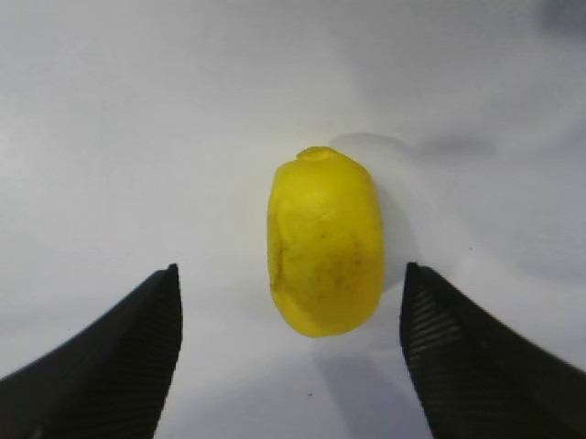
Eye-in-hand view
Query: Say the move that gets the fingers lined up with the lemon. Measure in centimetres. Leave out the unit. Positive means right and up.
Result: [+1.2, +0.3]
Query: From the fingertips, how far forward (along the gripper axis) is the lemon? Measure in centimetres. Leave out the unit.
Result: 2.4
